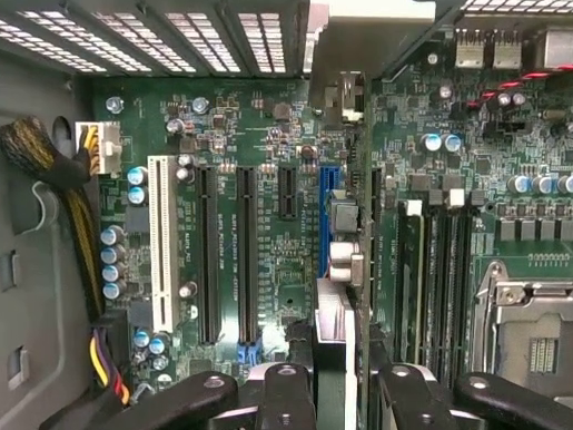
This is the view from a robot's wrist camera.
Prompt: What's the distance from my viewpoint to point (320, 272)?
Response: 22.0 centimeters

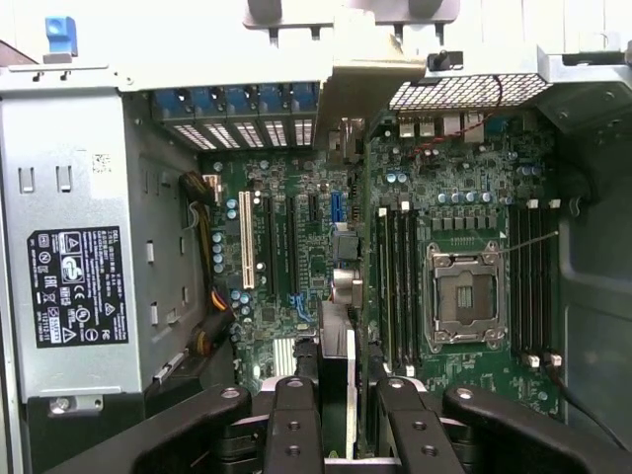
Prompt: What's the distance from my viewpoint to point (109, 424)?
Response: 21.3 centimeters

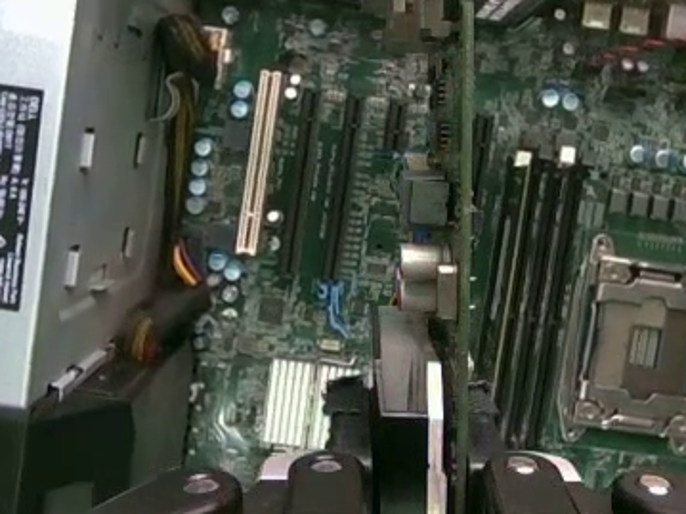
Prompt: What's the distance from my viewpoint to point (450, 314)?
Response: 13.5 centimeters

